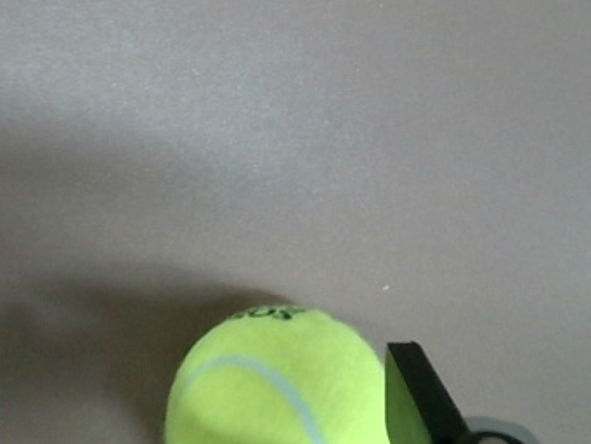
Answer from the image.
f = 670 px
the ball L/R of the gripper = Right
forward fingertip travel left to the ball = 0.012 metres
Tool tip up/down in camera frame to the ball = Down
